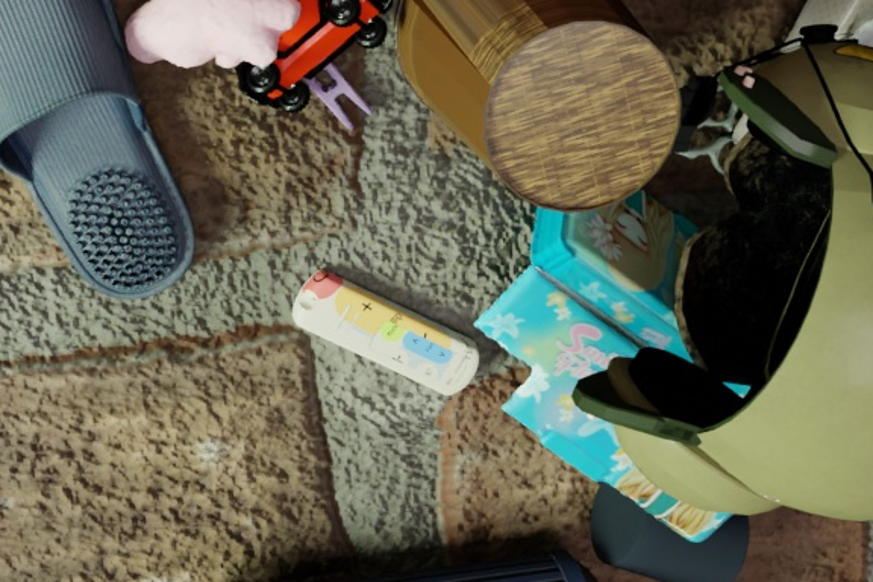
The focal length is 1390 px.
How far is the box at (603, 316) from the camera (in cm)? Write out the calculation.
Edges: (641, 191), (681, 536)
True size ≈ 21.1 cm
Apparent size = √((681 - 641)² + (536 - 191)²) = 347 px
Distance from the camera = focal length · true size / apparent size = 1390 · 21.1 / 347 = 84.5 cm
